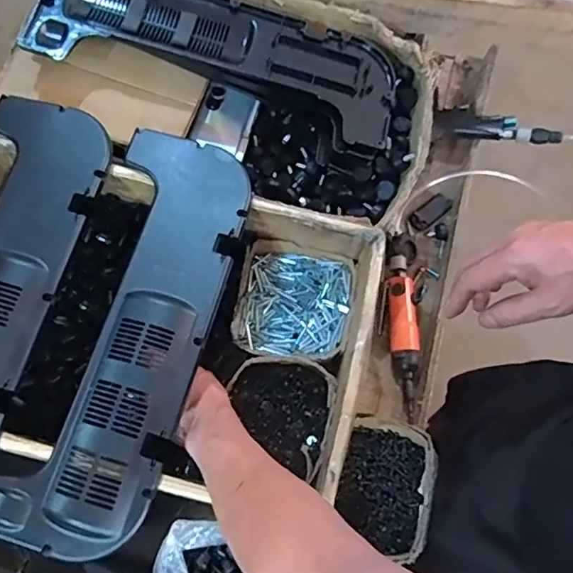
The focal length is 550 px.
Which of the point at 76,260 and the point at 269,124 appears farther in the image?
the point at 269,124

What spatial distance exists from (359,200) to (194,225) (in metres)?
0.255

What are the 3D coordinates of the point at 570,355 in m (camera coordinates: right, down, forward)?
(0.538, 0.132, 1.086)

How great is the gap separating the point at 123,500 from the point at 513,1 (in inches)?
32.22

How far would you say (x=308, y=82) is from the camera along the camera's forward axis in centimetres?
73.9

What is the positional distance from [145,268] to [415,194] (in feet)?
1.628

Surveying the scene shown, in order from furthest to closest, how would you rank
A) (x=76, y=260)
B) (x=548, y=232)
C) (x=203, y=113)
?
(x=203, y=113) > (x=76, y=260) > (x=548, y=232)

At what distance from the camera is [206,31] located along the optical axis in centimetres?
75.6

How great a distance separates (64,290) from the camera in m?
0.715

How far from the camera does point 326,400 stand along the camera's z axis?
69.5cm

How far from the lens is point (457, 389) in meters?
1.060

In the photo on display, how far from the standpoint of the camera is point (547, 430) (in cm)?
53.1

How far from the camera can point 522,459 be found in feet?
1.804

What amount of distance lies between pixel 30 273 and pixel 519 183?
2.482ft

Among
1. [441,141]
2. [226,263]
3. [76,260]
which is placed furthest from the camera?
[441,141]

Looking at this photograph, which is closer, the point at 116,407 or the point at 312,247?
the point at 116,407

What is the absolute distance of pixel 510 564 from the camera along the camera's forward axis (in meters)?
0.515

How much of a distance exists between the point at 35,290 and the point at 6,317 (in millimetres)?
42

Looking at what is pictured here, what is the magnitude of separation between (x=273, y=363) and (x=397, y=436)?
0.197m

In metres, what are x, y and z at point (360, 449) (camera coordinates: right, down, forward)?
(0.097, 0.219, 0.748)

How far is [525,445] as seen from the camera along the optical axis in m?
0.558

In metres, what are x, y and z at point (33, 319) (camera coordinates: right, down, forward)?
(-0.275, 0.035, 0.584)

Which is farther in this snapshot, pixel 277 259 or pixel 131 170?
pixel 277 259
